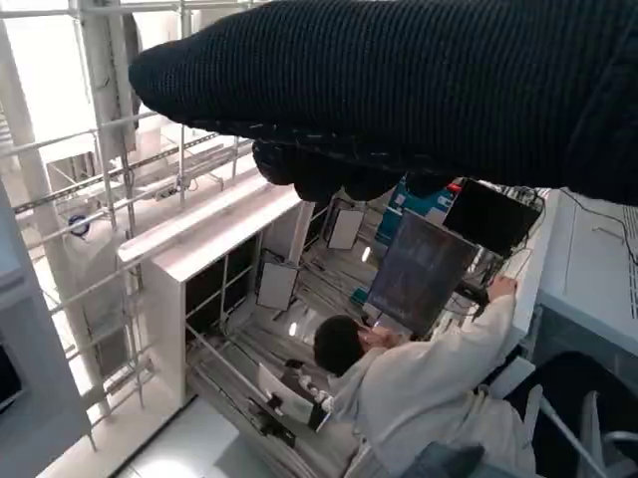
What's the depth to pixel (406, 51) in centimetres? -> 6.0 cm.
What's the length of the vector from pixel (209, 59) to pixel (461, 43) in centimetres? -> 4.5 cm.
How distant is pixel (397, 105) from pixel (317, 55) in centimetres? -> 1.6 cm.
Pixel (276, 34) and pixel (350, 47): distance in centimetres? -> 1.4 cm.
